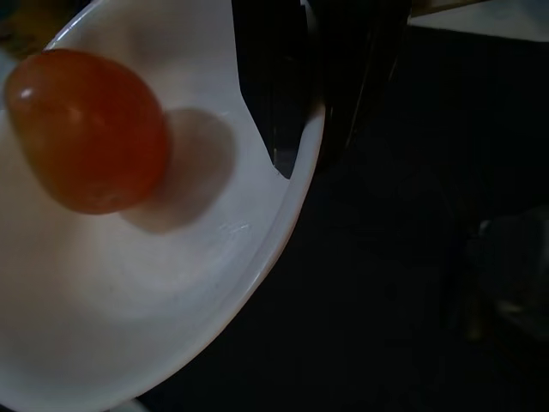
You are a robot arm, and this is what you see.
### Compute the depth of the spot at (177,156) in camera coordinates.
about 14.4 centimetres

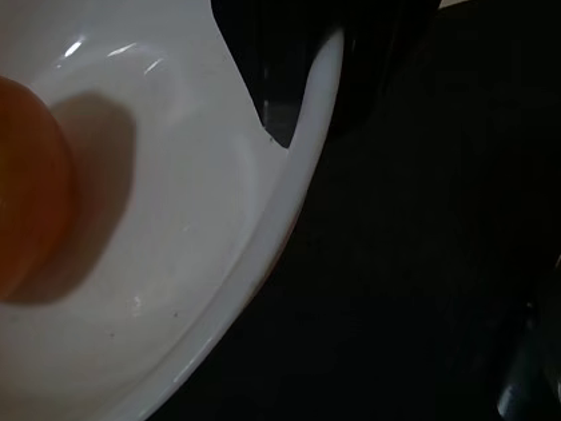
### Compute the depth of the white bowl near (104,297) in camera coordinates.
about 13.5 centimetres

